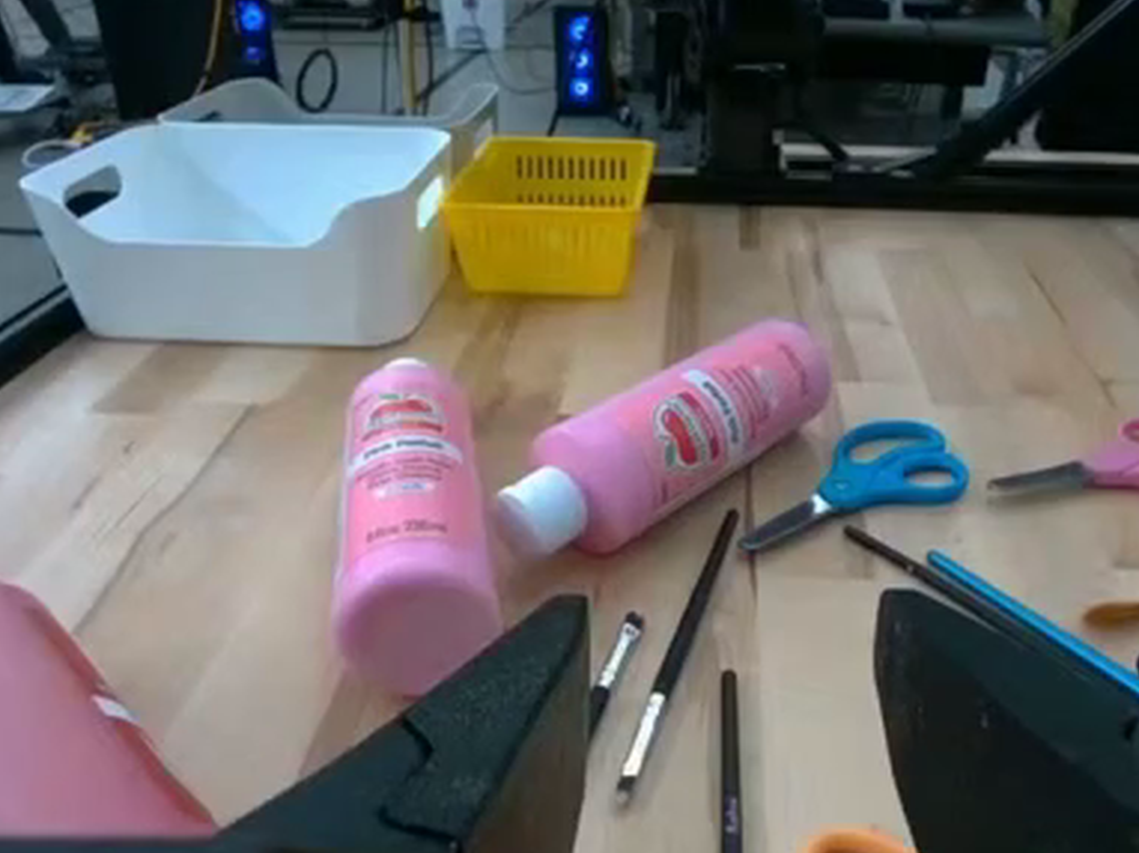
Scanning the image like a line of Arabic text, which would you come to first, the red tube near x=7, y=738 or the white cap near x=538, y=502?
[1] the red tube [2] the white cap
2
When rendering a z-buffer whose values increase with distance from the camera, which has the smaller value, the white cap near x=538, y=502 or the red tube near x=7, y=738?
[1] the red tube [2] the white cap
1
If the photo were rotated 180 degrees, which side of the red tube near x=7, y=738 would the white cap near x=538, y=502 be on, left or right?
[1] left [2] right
1
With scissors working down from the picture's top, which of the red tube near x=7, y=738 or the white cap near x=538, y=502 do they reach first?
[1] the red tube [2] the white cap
2
